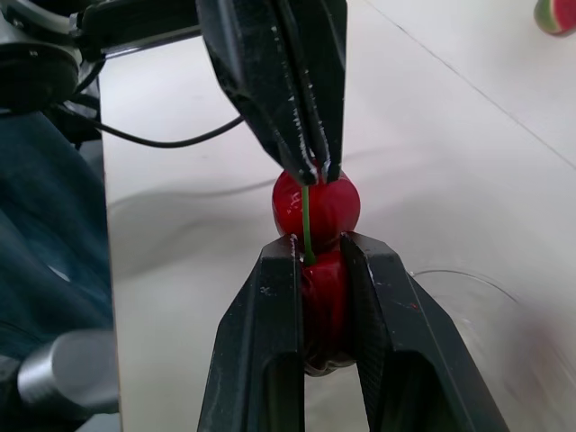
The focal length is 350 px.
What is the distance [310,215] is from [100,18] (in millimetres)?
90

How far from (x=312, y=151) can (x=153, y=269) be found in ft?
0.81

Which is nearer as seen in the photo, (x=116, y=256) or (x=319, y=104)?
(x=319, y=104)

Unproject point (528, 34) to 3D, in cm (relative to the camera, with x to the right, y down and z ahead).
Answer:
(26.9, -20.3, 39.4)

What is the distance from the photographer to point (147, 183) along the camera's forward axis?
0.33m

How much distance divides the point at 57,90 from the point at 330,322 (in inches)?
9.74

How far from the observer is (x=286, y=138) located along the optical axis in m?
0.06

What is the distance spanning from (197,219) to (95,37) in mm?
199

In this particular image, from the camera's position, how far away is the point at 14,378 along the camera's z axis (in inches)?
13.75

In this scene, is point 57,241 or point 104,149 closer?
point 104,149

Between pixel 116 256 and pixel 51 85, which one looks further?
pixel 116 256

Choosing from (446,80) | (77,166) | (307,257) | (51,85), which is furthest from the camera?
(77,166)

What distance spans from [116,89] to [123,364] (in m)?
0.34

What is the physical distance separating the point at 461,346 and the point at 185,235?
25.9 centimetres

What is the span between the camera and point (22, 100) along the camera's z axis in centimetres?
22.6

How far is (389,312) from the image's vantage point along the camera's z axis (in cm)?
6.1

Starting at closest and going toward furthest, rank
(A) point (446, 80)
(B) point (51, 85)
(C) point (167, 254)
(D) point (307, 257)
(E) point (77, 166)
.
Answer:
(D) point (307, 257), (B) point (51, 85), (C) point (167, 254), (A) point (446, 80), (E) point (77, 166)

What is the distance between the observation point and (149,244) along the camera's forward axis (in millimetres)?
293

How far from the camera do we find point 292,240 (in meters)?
0.08

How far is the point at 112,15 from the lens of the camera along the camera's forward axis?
108 mm

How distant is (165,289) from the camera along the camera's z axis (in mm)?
266

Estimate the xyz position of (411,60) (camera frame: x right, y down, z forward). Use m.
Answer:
(0.138, -0.174, 0.395)

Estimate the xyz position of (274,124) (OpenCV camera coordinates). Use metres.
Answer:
(-0.003, -0.017, 0.064)
